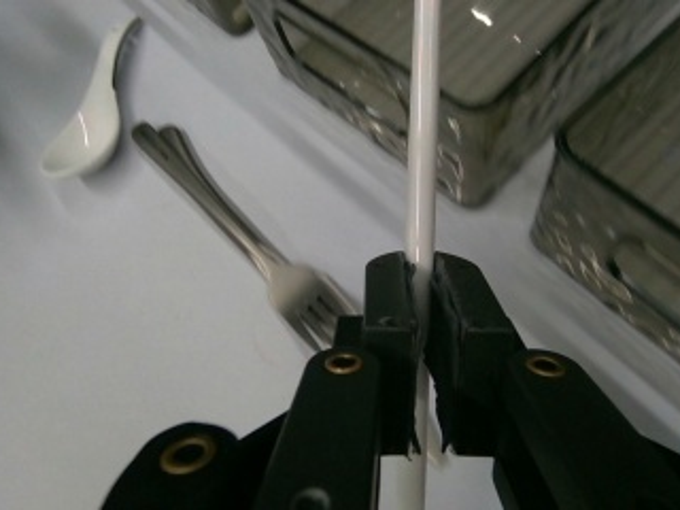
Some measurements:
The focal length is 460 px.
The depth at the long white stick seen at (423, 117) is 85 mm.
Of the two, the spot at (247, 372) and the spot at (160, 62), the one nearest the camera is the spot at (247, 372).
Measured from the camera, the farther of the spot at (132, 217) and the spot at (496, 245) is the spot at (132, 217).
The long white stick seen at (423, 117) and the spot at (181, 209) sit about 200 mm from each other.
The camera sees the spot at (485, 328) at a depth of 68 mm.
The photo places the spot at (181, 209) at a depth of 257 mm.
